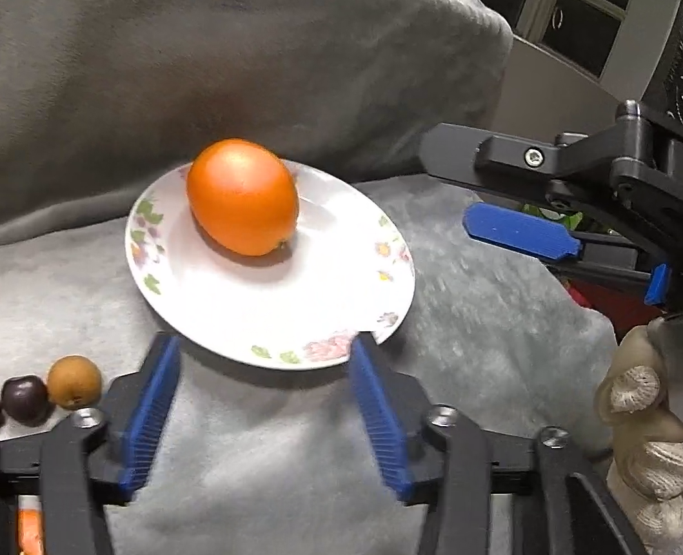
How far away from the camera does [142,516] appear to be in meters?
0.133

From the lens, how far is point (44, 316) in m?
0.172

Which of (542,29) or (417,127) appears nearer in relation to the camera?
(417,127)

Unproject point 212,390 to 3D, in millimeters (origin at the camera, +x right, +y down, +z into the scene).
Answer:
(-64, 59, 189)

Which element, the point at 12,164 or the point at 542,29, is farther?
the point at 542,29

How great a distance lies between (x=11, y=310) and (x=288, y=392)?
16.4 centimetres

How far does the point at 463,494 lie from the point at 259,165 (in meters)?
0.203

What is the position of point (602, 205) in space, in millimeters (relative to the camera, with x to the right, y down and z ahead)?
(71, -16, 88)

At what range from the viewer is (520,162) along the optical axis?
99 millimetres

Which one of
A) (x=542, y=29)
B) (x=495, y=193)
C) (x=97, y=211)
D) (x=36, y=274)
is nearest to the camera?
(x=495, y=193)

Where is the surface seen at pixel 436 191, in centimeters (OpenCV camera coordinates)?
(10.2, -8.8, 40.2)

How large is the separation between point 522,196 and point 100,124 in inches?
8.79

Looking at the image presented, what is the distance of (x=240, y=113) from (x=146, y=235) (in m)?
0.110

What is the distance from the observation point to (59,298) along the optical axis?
0.184 meters

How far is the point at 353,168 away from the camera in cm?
35.8

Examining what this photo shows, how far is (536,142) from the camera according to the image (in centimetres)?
9.6

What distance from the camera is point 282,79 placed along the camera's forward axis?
9.78 inches

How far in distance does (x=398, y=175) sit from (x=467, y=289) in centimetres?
15.2

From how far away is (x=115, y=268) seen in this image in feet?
0.696

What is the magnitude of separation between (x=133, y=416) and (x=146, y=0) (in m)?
0.205

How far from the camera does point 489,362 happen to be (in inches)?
10.30

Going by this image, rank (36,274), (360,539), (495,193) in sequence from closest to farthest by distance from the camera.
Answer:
1. (495,193)
2. (360,539)
3. (36,274)

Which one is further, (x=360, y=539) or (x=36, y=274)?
(x=36, y=274)
